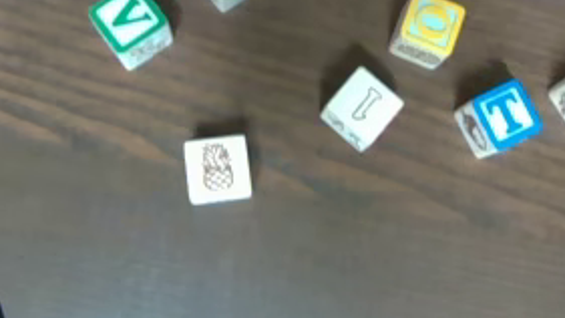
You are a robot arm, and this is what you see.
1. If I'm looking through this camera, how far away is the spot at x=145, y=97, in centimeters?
35.9 cm
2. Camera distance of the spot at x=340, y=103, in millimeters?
334 mm
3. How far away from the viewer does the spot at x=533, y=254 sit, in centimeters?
36.1 cm
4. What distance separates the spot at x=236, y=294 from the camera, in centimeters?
34.9 cm
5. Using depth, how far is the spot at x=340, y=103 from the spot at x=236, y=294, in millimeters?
113 mm
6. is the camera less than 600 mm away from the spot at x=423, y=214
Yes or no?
yes
